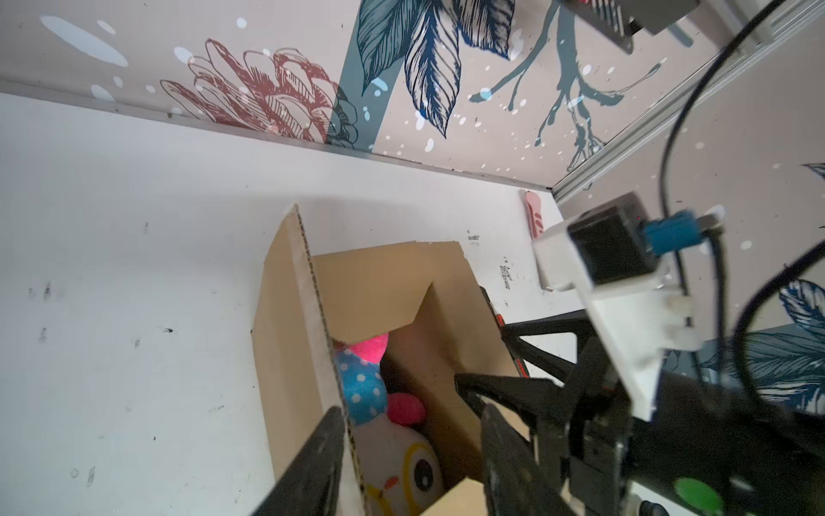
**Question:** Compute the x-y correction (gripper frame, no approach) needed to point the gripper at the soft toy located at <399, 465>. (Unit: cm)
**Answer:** left: 0.7 cm; down: 16.5 cm

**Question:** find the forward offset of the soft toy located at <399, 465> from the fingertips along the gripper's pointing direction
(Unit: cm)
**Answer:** 7.8 cm

